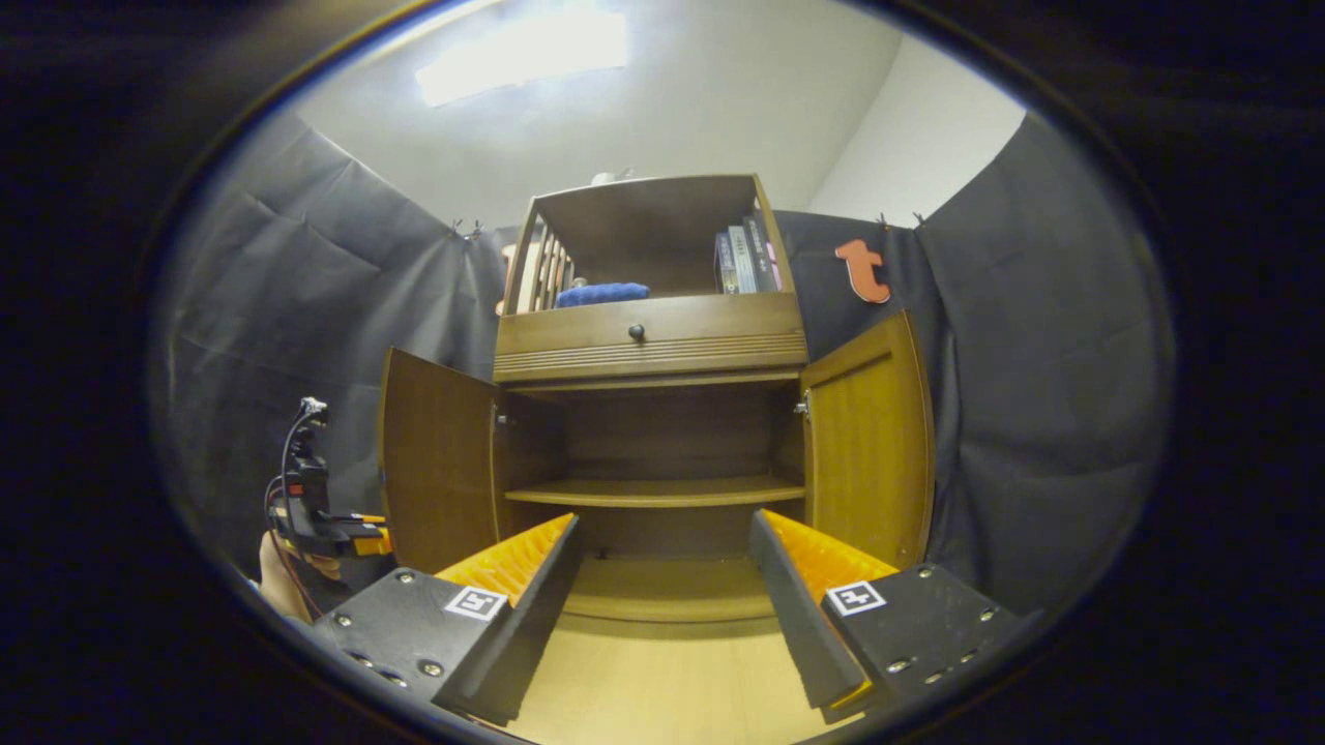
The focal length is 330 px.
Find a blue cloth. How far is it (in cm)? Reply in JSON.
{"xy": [595, 293], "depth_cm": 61.3}
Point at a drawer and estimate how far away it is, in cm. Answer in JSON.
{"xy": [710, 332], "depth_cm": 54.7}
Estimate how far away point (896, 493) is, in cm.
25.5
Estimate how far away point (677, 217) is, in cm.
85.5
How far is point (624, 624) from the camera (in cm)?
52.2
